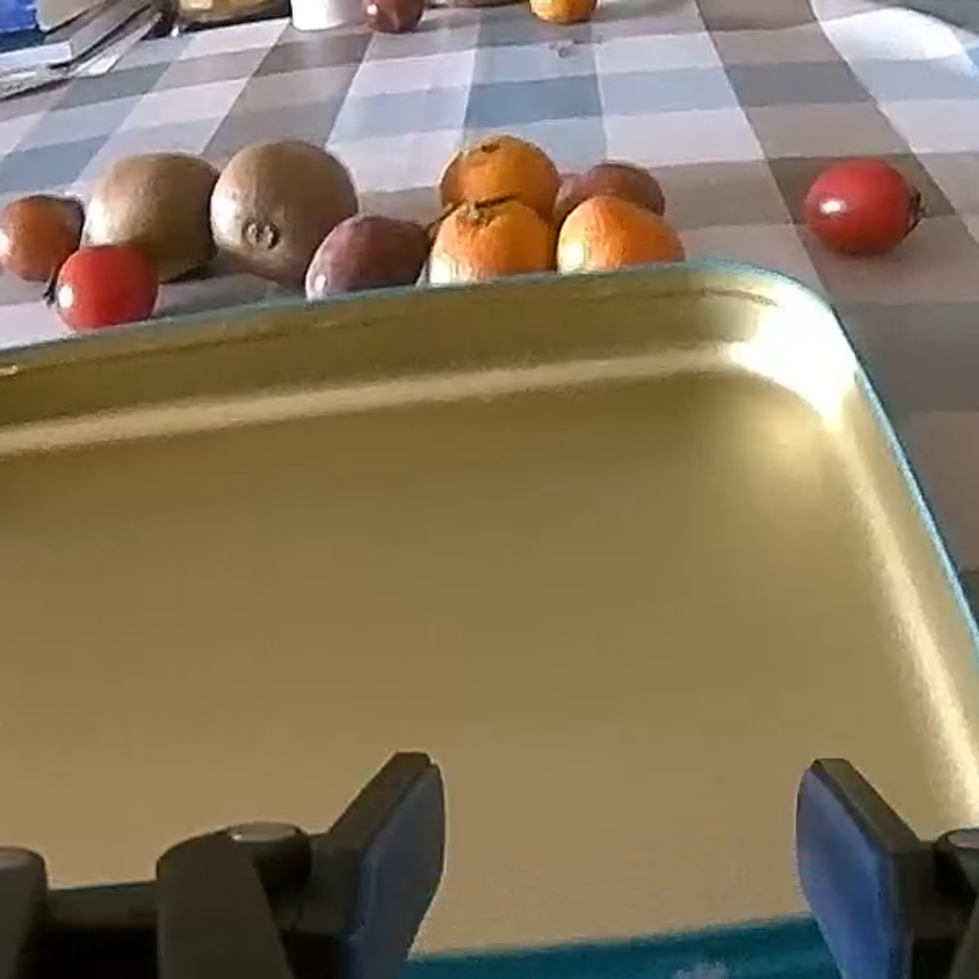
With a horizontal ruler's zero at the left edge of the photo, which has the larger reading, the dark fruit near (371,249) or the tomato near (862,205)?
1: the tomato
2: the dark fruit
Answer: 1
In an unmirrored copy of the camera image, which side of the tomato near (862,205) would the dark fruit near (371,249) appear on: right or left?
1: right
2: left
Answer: 2
